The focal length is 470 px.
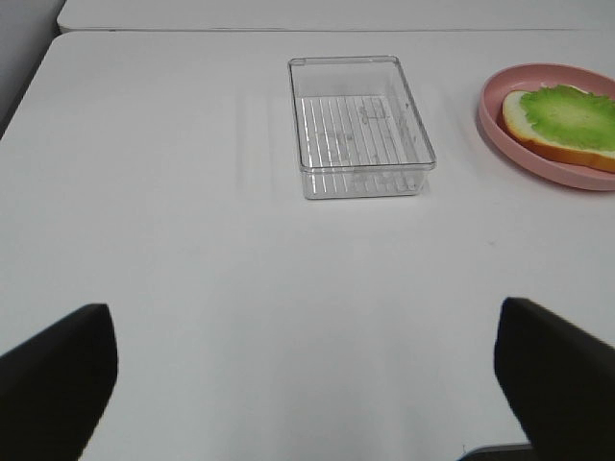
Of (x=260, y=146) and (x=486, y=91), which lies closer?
(x=260, y=146)

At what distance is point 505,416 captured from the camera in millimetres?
348

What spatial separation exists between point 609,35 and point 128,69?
68.9 centimetres

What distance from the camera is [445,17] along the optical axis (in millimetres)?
729

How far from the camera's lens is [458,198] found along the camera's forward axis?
0.489 meters

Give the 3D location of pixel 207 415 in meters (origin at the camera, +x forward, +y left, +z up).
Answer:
(0.342, 0.070, -0.147)

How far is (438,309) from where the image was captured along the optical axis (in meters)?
0.403

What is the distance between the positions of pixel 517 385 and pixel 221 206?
38.5 cm

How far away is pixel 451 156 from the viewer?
1.736 ft

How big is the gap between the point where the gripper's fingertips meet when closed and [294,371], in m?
0.261

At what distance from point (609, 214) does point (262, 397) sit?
38.3 centimetres

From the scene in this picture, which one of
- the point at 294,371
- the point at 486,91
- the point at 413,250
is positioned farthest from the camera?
the point at 486,91

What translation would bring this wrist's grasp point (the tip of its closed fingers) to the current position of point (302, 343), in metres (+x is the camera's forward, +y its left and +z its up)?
(0.259, 0.003, -0.075)

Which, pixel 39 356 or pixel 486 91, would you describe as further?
pixel 486 91

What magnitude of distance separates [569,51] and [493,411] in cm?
54.6

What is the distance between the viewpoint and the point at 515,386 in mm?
113

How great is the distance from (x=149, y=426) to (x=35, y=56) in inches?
21.33

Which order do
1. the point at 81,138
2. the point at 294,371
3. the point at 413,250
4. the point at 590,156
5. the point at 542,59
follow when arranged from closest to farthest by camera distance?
the point at 294,371 → the point at 413,250 → the point at 590,156 → the point at 81,138 → the point at 542,59

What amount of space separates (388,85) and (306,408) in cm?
39.6

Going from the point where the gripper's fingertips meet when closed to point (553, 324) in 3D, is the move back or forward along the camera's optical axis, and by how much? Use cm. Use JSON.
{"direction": "back", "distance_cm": 1.9}

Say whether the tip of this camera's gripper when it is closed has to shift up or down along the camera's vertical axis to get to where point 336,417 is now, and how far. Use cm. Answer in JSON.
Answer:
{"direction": "down", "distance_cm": 11.8}

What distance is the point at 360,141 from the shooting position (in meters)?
0.544

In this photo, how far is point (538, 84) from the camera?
60.5cm

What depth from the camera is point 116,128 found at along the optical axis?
543mm

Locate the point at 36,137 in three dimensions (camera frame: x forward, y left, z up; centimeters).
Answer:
(52.8, 29.6, 7.9)

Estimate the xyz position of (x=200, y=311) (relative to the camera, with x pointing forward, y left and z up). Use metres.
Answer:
(0.395, 0.087, -0.085)

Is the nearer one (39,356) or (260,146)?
(39,356)
